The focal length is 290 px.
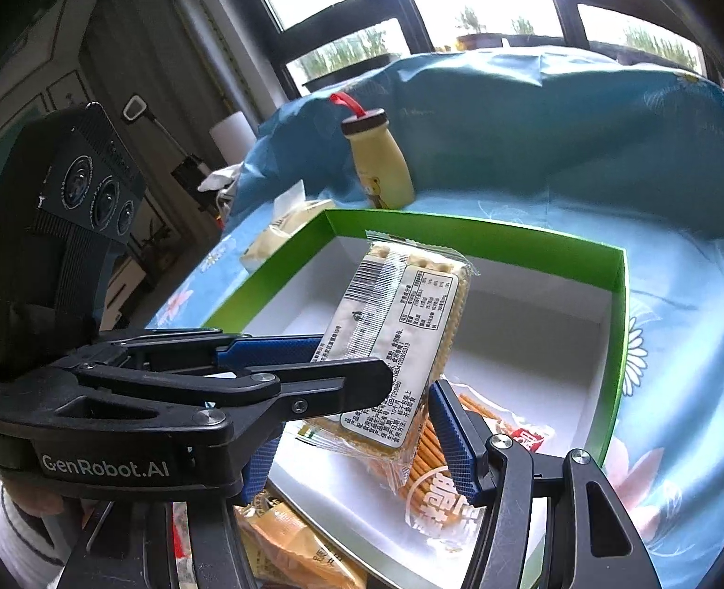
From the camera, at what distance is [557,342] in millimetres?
170

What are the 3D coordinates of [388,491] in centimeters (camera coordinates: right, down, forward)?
(1.6, 11.5, 14.1)

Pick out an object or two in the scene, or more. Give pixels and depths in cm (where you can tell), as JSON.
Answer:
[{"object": "green box", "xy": [478, 233], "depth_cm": 19.3}, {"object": "tissue pack", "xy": [281, 224], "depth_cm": 33.3}, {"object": "yellow bear bottle", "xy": [382, 173], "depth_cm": 35.3}, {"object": "clear-wrapped cracker pack", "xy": [398, 308]}]

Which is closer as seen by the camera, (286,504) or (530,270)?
(286,504)

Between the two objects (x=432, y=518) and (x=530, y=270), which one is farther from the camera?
(x=530, y=270)

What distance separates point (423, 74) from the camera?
0.355 metres

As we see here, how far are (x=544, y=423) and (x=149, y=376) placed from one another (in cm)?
19.3

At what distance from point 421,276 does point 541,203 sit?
251mm

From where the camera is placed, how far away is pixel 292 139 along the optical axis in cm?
57.2

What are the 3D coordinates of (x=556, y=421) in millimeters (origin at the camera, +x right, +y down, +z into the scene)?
(119, 75, 134)

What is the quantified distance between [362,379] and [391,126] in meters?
0.440

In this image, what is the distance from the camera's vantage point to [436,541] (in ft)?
0.348

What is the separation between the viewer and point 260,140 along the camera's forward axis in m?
0.671

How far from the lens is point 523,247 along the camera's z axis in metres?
0.174

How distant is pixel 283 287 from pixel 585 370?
0.266 m

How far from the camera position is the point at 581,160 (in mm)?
258

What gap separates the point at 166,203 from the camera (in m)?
1.920

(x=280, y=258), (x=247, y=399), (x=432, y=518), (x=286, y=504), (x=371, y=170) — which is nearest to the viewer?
(x=247, y=399)
